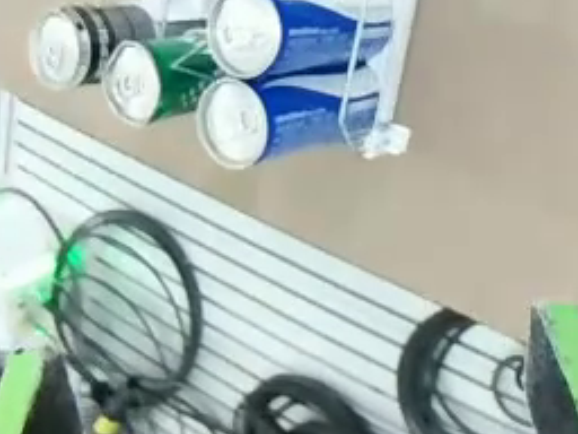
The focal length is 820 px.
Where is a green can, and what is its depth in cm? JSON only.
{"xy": [159, 80], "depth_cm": 48.7}
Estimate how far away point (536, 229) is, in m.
0.530
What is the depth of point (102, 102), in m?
0.713
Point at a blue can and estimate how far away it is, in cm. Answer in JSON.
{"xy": [267, 32], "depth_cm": 44.2}
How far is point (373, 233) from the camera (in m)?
0.593
